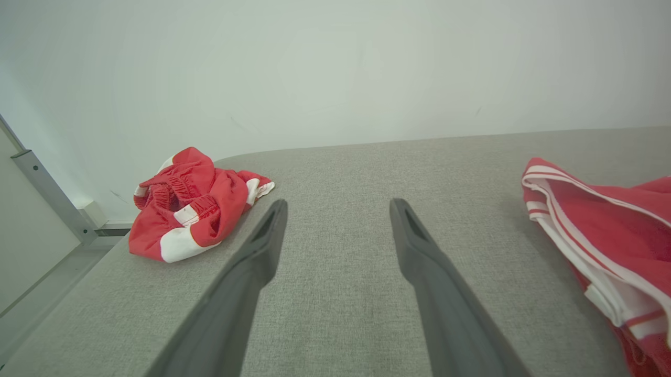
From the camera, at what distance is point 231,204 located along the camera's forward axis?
0.899ft

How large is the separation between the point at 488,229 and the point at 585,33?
56.9 centimetres

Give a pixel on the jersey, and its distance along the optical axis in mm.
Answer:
(618, 235), 186 mm

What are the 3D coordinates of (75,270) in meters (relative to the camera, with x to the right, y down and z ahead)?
(-0.774, 0.209, 0.722)

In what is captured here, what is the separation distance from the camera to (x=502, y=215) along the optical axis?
248mm

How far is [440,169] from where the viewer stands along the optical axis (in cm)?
33.4

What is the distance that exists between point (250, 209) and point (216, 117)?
0.433 meters

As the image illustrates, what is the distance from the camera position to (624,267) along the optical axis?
16.8 cm

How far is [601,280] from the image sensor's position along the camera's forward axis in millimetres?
167

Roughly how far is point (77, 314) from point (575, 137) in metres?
0.652

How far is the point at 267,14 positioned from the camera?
51.6cm

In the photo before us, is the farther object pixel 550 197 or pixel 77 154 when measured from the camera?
pixel 77 154

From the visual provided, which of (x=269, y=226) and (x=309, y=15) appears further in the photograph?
(x=309, y=15)

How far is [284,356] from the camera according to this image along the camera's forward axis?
0.575 ft

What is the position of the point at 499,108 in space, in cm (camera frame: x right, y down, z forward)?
(36.6, -20.8, 57.4)

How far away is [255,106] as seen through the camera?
61.3cm

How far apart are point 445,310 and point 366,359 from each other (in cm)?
12.7

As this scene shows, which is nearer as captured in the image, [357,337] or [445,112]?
[357,337]
